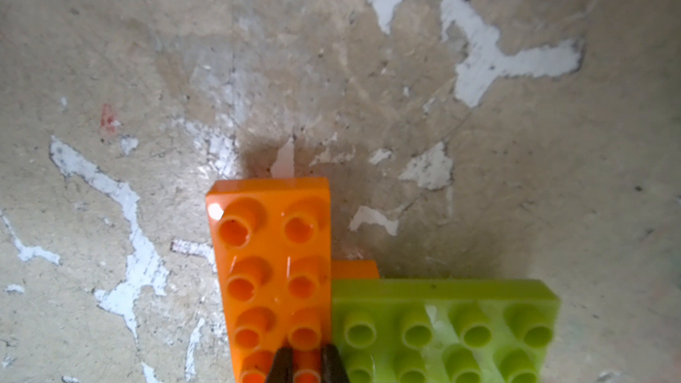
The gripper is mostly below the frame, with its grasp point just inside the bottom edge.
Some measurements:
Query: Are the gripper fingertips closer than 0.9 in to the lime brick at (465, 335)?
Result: No.
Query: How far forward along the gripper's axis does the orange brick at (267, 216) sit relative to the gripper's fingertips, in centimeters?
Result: Approximately 0.5 cm.
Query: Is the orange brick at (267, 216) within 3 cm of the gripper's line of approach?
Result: No.
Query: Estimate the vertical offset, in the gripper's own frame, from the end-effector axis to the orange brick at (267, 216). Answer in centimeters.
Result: 4.7 cm up.
